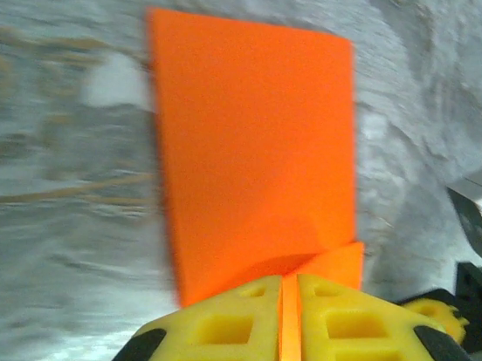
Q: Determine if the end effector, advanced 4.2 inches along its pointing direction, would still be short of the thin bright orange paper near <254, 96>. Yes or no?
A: No.
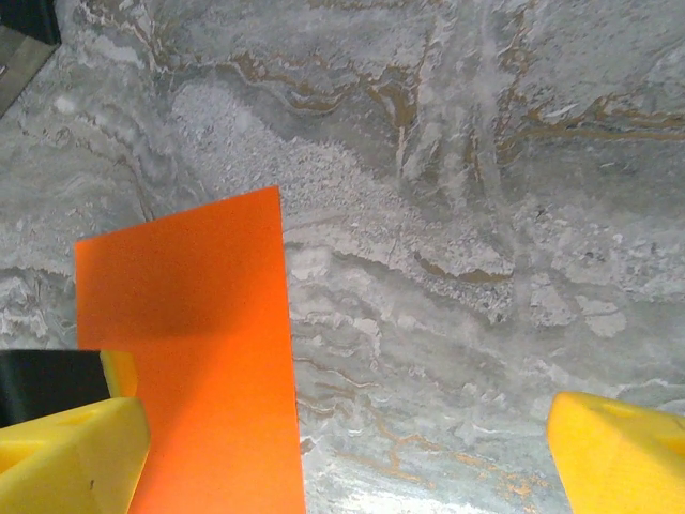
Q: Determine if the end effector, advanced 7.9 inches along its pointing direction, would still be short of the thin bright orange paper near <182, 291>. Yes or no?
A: No.
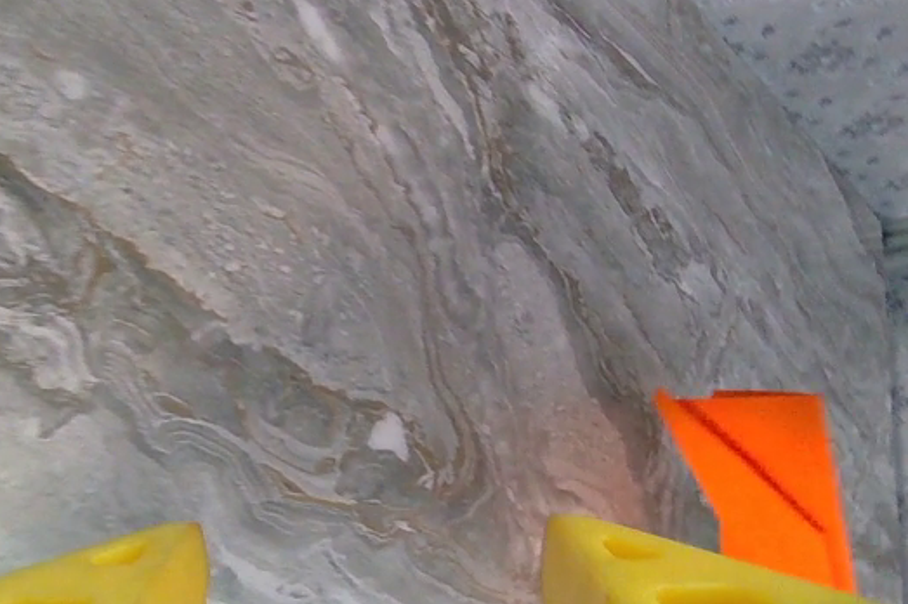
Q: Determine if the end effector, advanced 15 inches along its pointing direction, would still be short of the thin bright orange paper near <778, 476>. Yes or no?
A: No.
